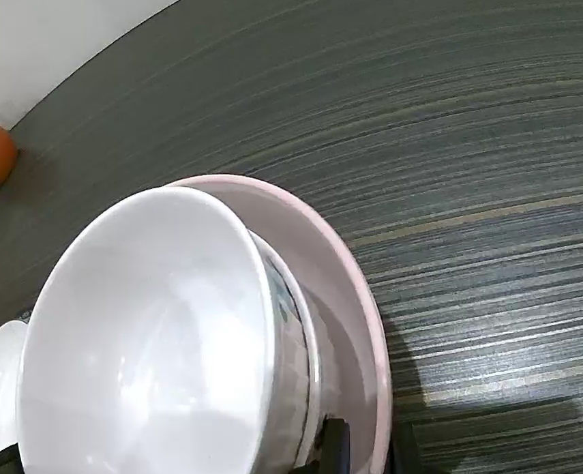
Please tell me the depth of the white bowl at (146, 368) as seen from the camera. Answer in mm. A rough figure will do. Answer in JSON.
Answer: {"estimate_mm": 134}
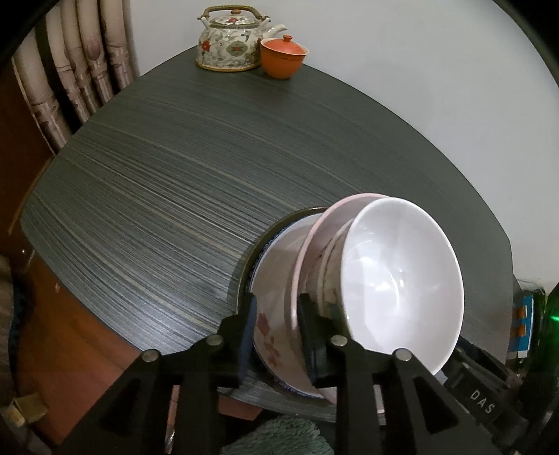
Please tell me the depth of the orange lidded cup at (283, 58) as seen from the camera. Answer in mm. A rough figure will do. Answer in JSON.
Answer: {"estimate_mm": 254}
